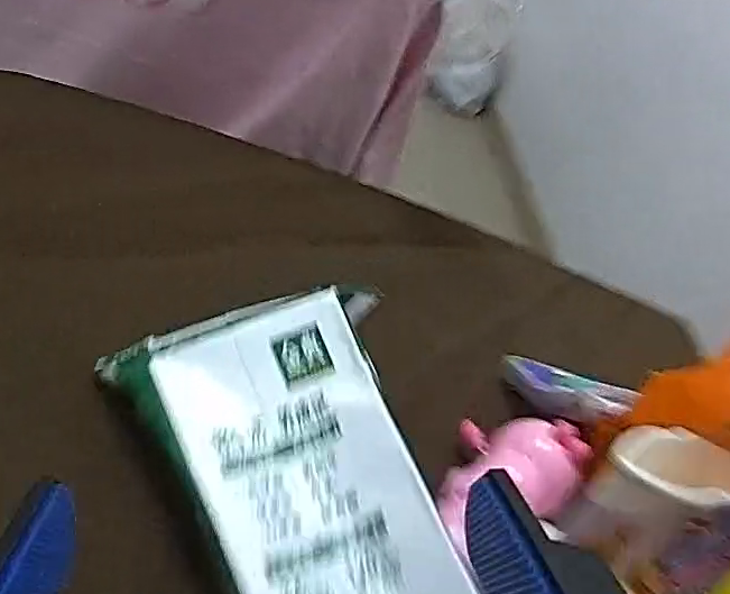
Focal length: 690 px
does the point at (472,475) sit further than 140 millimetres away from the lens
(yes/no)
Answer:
yes
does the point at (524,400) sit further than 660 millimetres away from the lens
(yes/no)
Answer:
no
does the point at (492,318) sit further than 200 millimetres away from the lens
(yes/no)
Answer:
yes
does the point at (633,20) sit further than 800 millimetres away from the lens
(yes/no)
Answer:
yes
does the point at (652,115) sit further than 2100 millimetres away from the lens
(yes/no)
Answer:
no
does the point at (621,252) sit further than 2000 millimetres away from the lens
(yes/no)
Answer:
no
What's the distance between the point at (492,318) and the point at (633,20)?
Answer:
1344 millimetres
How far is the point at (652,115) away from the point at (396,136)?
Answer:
1003 millimetres
